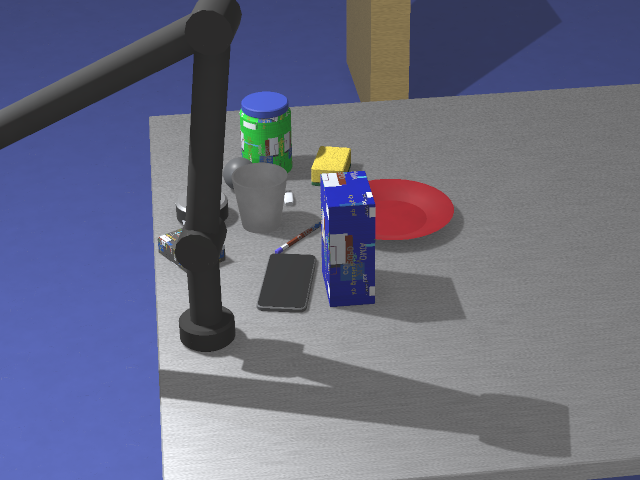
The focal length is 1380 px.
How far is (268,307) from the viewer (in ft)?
6.661

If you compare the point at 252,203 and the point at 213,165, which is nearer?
the point at 213,165

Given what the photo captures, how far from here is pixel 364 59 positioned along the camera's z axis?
414.7 centimetres

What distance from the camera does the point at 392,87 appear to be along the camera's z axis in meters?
4.070

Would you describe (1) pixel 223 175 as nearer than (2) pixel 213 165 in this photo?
No

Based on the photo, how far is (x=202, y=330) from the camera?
6.341 ft

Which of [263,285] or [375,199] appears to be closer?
[263,285]

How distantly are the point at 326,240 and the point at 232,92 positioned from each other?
243.3cm

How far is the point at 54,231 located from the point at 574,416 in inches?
83.80

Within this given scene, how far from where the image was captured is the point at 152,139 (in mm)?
2526

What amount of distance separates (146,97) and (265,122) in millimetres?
2110

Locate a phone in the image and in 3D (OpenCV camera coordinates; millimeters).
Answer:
(286, 283), at (-50, 65, 2084)

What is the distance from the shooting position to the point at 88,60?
4.627 meters

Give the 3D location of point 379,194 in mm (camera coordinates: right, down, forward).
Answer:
(99, -76, 2315)

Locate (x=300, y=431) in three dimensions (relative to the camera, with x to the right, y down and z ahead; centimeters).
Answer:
(-2.5, 24.8, 179.3)

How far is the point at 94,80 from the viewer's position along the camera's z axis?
5.768 feet

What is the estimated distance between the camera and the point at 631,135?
2.510 metres

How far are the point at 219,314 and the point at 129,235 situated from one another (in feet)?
5.669

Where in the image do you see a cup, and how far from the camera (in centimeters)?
[260,196], 218.1 centimeters
